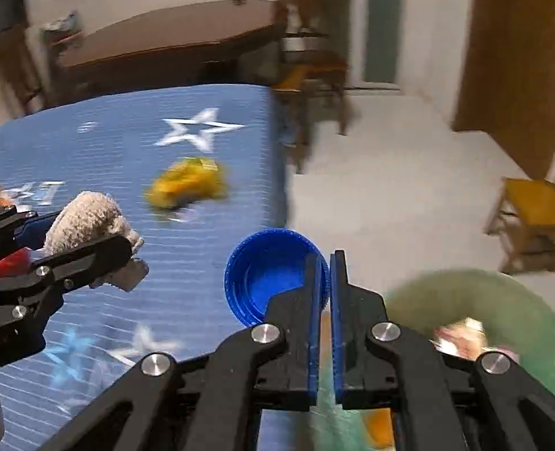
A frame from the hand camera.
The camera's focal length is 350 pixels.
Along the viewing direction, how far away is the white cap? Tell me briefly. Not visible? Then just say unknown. unknown
Find the blue bottle cap and give the pixel. Not visible? Then just say unknown. (270, 283)
Give a pixel on the bin, and its distance along the optical axis in centimeters. Not visible? Then just say unknown. (512, 306), 32 cm
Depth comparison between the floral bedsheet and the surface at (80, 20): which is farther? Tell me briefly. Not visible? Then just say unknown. unknown
